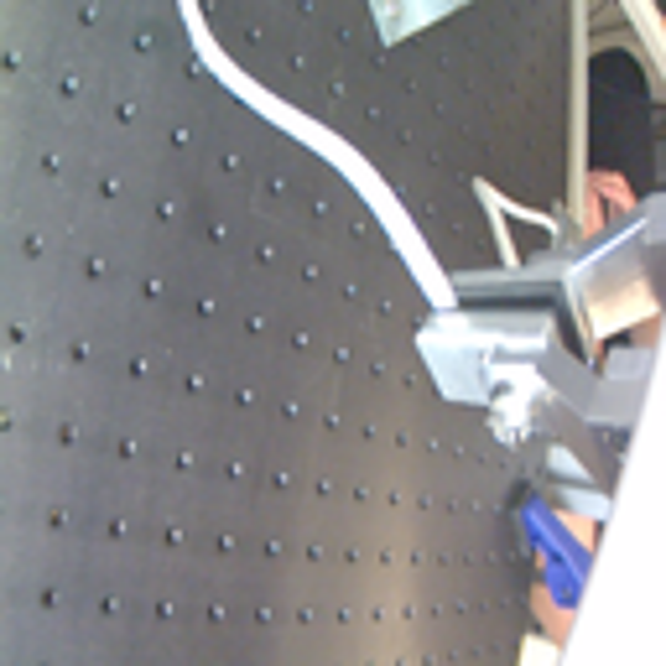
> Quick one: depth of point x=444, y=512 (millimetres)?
318mm
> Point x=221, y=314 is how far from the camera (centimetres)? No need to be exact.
23cm
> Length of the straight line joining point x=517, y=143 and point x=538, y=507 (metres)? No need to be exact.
0.19m
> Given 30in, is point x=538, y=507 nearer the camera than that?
Yes
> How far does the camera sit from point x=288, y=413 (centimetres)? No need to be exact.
26cm
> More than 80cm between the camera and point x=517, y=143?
No
